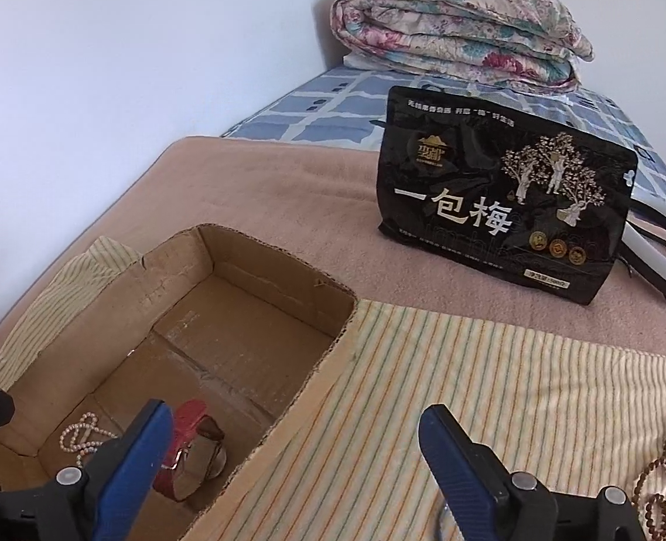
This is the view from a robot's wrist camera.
How far away does the spot at pixel 286,227 sit from the point where this was shot, in centimetres?
39.2 centimeters

Which is nearer to the camera, would you say: the spot at pixel 350,418 or the spot at pixel 71,143?
the spot at pixel 350,418

Say the depth of the box at 173,274. I need it in centimetres.
29.4 centimeters

Straight-line distance, the spot at pixel 447,354 to the box at 173,274, in centimetres?
23.9 centimeters

How far away from the viewer does the spot at pixel 71,316 sit, in centimetres?
30.4 centimeters

What's the camera's distance to the spot at pixel 426,366, in centimetres?
25.7 centimeters

which of the spot at pixel 362,66 and the spot at pixel 447,354 does the camera see from farther away
the spot at pixel 362,66

For the log: distance between the spot at pixel 286,227 and the spot at pixel 71,316, in centimetres?
25.6 centimeters

